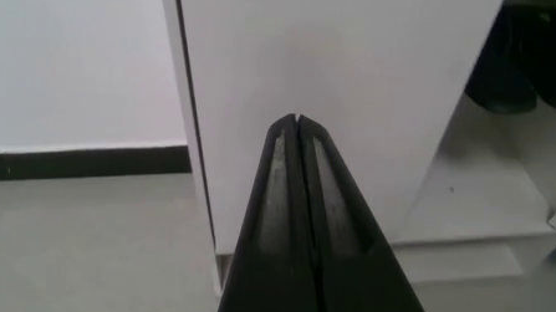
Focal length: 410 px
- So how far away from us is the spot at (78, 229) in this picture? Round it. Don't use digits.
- Thirty-one inches
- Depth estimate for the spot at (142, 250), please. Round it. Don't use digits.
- Thirty inches
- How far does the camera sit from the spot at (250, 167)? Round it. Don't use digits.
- Eighteen inches
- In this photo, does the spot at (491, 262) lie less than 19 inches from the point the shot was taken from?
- No
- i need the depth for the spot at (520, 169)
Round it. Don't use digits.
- Twenty-nine inches
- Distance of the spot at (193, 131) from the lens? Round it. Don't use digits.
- Fifteen inches
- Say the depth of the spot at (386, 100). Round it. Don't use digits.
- Sixteen inches
